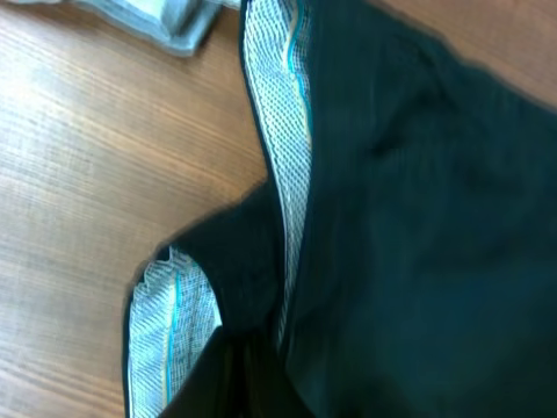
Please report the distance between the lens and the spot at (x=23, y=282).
18.8 cm or so.

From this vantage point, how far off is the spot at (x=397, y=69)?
Around 25.0 cm.

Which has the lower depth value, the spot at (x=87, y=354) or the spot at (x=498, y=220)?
I'd say the spot at (x=87, y=354).

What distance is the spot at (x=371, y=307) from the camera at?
Roughly 25.6 cm.

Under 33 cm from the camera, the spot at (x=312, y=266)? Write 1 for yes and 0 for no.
1

